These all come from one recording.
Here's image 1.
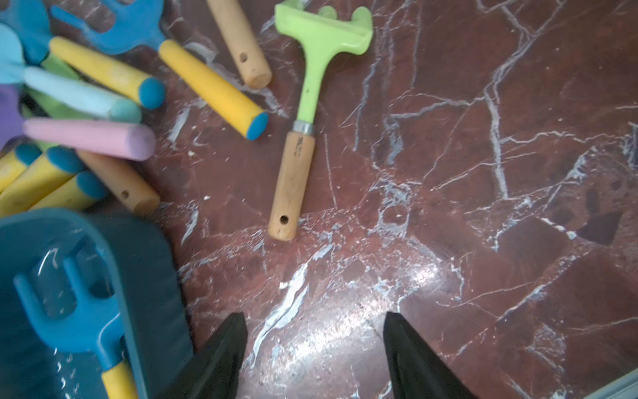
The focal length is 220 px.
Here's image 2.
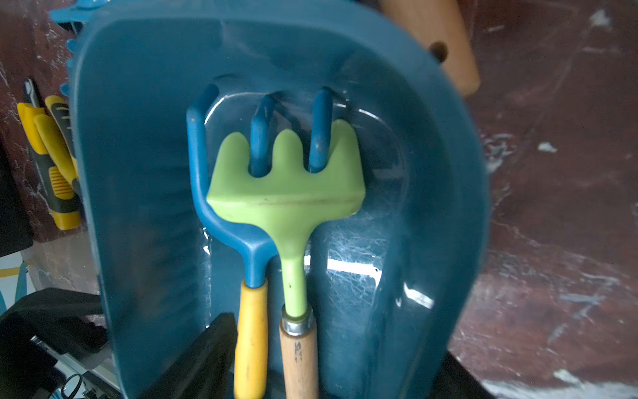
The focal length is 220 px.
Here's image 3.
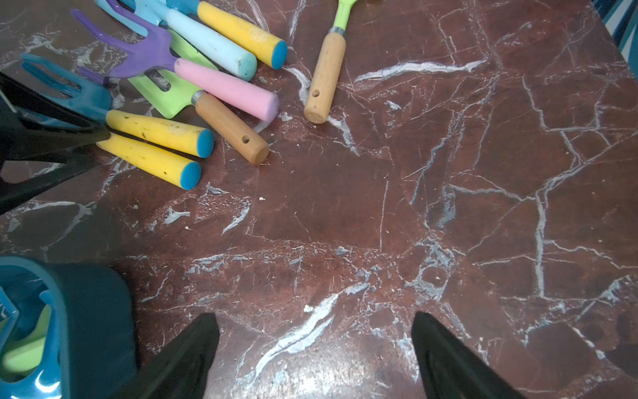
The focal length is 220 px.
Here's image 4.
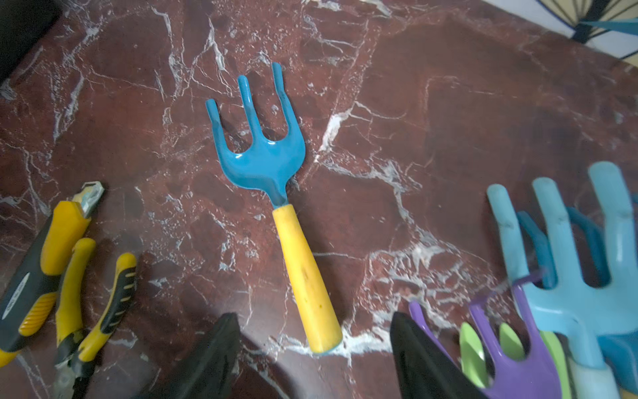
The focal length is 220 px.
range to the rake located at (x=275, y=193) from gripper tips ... 4.2 inches.
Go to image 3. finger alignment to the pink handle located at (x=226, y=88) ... 3.3 inches left and 3.1 inches up.
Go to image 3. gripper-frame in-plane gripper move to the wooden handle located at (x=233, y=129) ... 2.9 inches left and 1.9 inches up.
